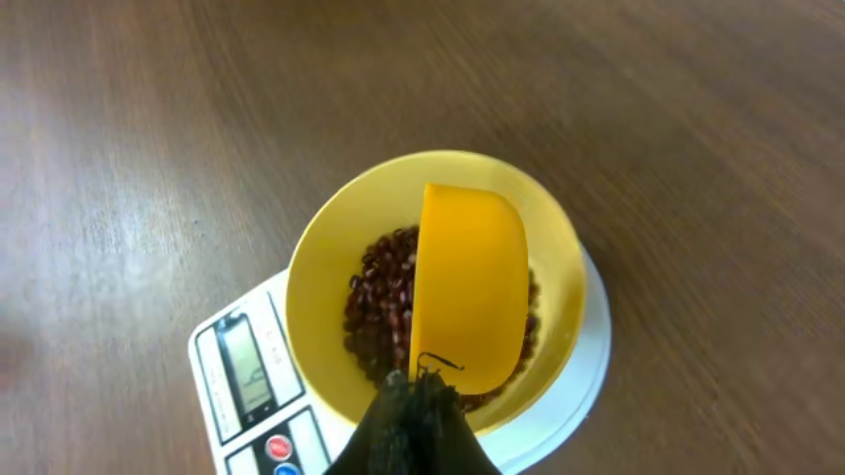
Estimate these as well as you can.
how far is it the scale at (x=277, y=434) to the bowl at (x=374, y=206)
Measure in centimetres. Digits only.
12.7

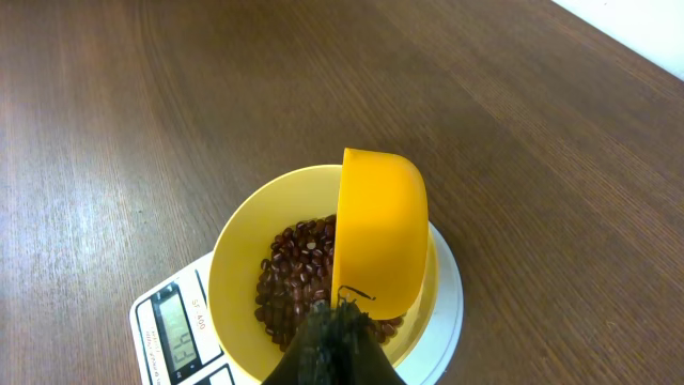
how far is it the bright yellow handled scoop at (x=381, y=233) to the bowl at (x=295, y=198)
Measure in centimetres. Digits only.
10.8

